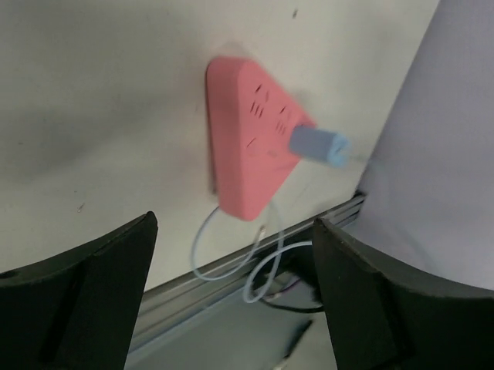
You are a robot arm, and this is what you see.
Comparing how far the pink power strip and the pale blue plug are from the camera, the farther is the pale blue plug.
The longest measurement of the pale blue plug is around 5.9 centimetres.
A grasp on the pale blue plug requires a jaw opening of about 2.7 centimetres.
